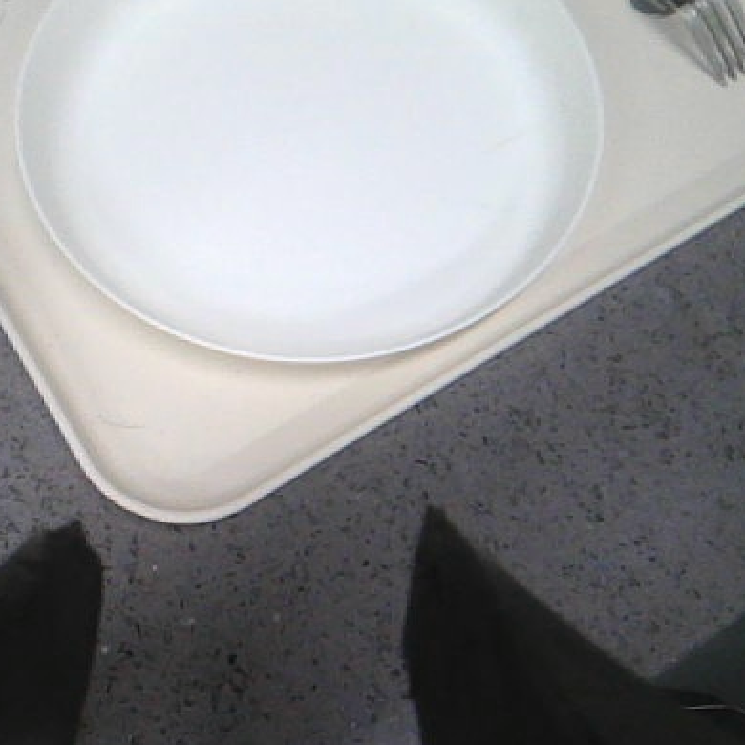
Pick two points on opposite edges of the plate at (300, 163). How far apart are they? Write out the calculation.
Physical size ~ 18.0 cm
Edge pixels: (21, 165), (596, 165)
Size in the image = 596 - 21 = 575 px
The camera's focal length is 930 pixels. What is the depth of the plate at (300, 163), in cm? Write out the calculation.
Depth = focal length * physical size / size in the image = 930 * 18.0 / 575 = 29.1 cm
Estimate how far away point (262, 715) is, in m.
0.246
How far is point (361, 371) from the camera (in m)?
0.283
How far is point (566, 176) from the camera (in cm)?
30.0
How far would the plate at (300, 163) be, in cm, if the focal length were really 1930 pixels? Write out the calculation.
Depth = focal length * physical size / size in the image = 1930 * 18.0 / 575 = 60.4 cm
